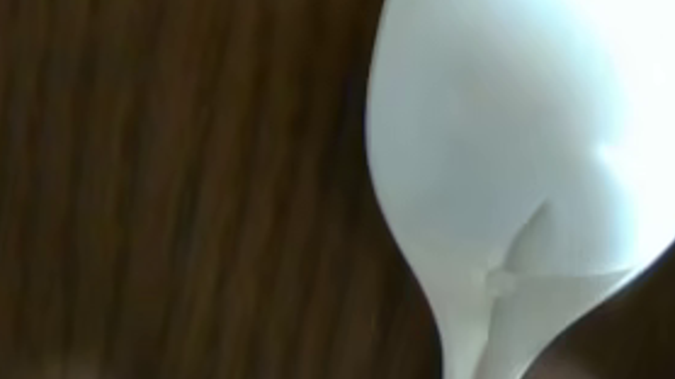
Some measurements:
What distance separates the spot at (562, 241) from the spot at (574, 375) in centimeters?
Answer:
1.9cm
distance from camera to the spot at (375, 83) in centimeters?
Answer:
8.3cm
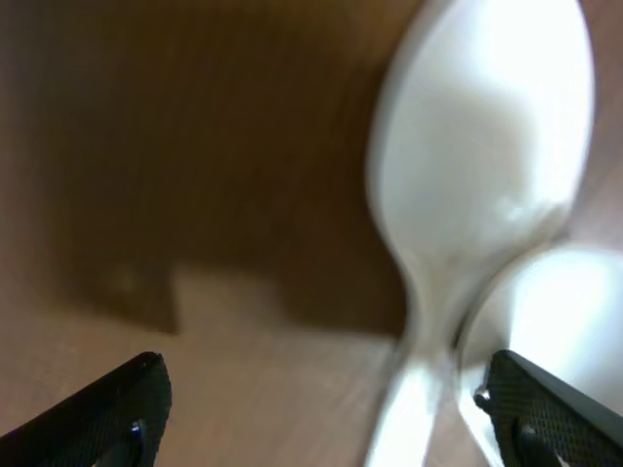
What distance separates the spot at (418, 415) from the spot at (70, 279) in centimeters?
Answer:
9.6cm
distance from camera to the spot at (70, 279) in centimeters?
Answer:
11.1cm
